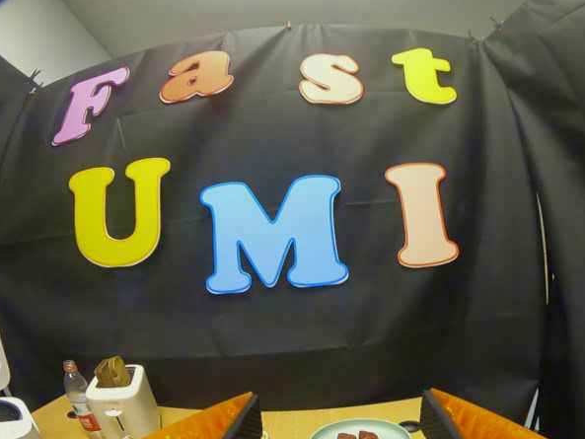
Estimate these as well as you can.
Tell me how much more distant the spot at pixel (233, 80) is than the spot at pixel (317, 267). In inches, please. 5.6
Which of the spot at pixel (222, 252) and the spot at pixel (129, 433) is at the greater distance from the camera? spot at pixel (222, 252)
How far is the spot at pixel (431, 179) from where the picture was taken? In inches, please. 30.8
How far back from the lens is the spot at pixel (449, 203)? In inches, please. 30.3
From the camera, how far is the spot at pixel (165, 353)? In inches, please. 28.5
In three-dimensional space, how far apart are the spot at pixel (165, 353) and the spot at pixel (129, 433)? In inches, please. 11.5
